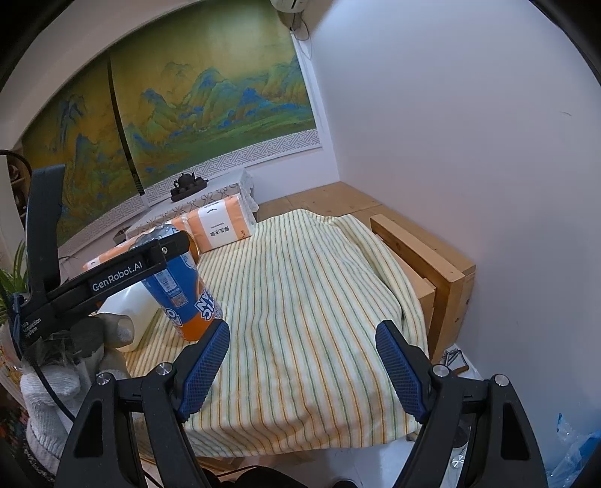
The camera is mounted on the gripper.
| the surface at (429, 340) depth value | 32.0 cm |
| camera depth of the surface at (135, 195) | 150.9 cm |
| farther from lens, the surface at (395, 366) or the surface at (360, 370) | The surface at (360, 370) |
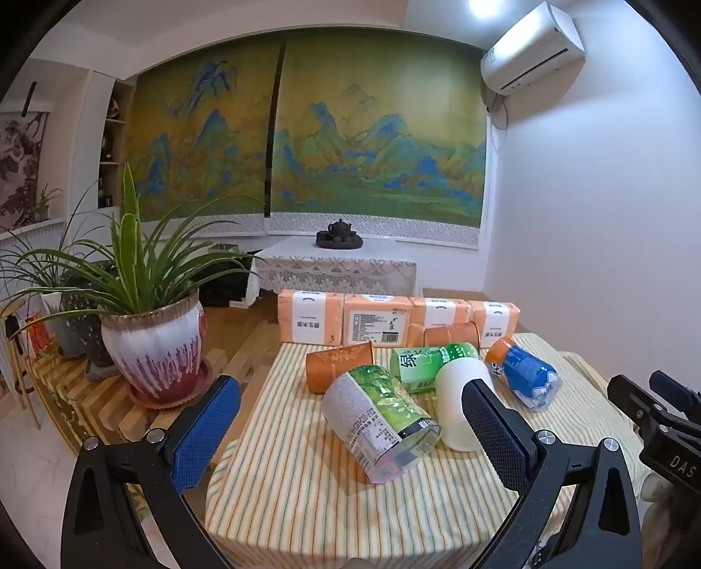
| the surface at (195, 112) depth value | 144.1 cm |
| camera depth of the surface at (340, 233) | 136.5 cm |
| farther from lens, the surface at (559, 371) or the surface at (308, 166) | The surface at (308, 166) |
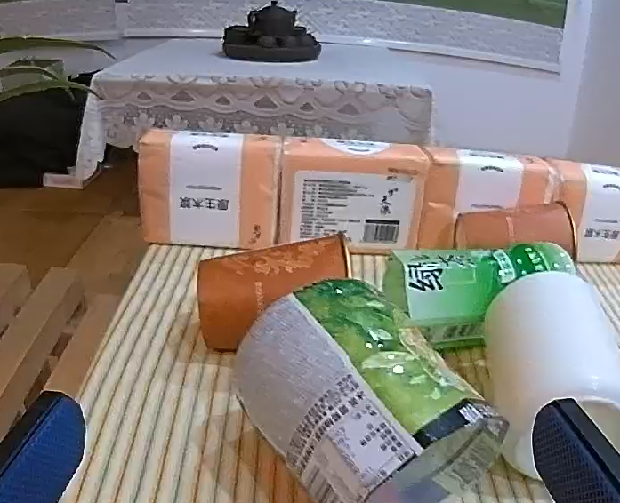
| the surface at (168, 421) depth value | 27.2 cm |
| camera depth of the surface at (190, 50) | 140.1 cm |
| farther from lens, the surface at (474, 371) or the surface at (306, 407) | The surface at (474, 371) |
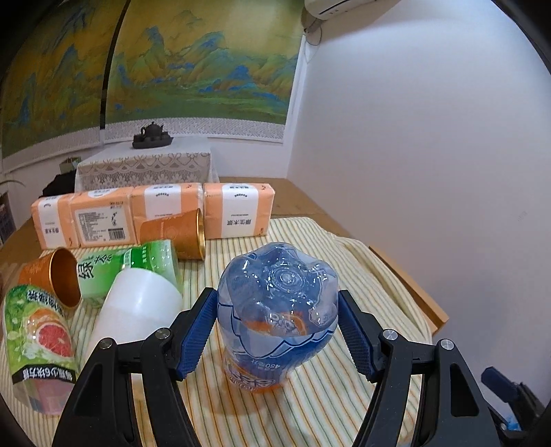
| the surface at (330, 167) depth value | 127.1 cm |
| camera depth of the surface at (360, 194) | 104.2 cm |
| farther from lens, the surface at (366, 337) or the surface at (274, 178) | The surface at (274, 178) |
